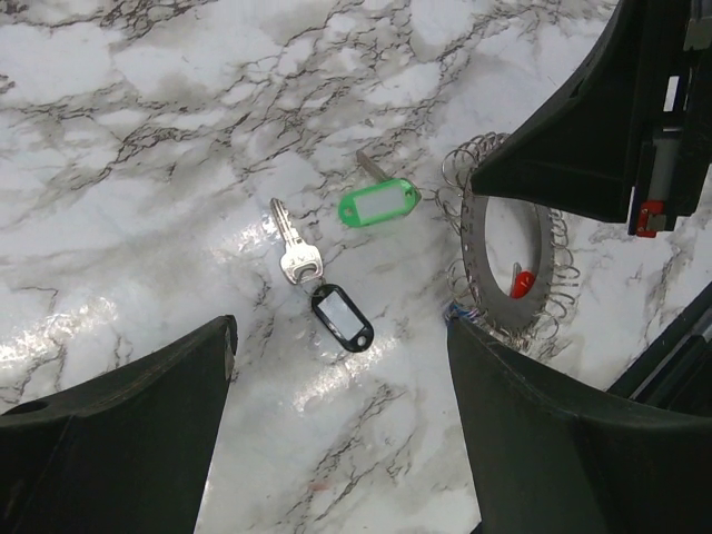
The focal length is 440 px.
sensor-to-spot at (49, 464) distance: 0.060 meters
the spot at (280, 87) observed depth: 0.272 meters
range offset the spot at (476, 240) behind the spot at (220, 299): 0.065 meters
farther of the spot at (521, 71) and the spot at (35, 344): the spot at (521, 71)
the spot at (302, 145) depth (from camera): 0.272 meters
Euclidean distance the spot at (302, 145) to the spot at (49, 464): 0.238 meters
